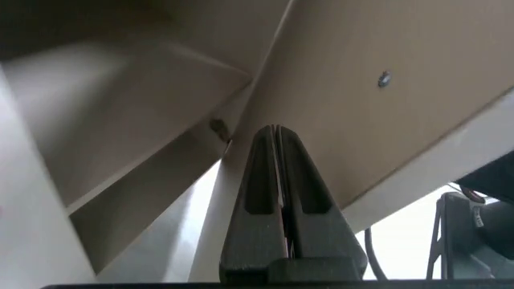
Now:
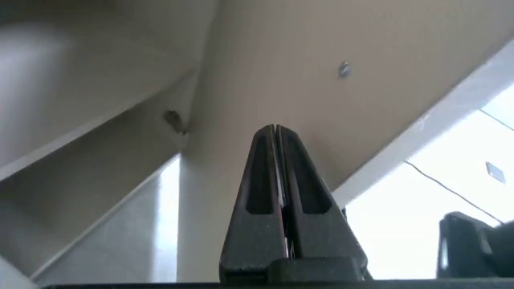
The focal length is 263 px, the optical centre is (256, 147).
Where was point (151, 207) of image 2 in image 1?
[185, 207]
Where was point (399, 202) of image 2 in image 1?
[420, 211]
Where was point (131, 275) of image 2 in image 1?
[169, 273]
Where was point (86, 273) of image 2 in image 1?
[128, 269]
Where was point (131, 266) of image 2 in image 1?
[169, 264]
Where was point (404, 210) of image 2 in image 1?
[424, 219]
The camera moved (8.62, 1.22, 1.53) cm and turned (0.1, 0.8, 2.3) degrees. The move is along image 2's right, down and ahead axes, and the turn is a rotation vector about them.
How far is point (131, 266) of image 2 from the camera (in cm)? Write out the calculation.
Match in image 1: (169, 264)
Lens distortion: small
With the camera's turn undone = (169, 264) rotated by (-0.1, -0.8, -2.3) degrees = (170, 269)
Parallax in x = 170 − 131 = 39 px
Pixels from centre = 170 − 256 = -86 px
Depth = (focal length × move right − pixels from centre × move ahead) ÷ parallax = (263 × 8.62 − (-86) × 1.53) ÷ 39 = (2267.06 − (-131.58)) ÷ 39 = 2398.64 ÷ 39 = 61.5 cm
